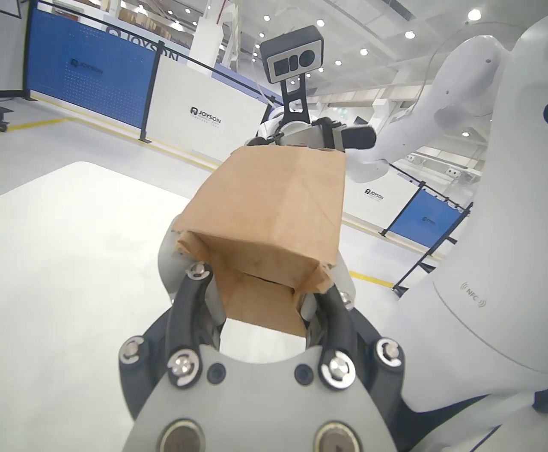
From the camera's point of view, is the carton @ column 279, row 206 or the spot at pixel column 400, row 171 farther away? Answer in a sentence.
The spot at pixel column 400, row 171, it's more distant.
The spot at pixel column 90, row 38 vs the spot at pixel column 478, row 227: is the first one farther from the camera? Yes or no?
yes
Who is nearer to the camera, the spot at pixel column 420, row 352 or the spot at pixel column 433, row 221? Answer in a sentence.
The spot at pixel column 420, row 352 is nearer.
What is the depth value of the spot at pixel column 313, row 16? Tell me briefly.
Somewhere near 4.24 m.
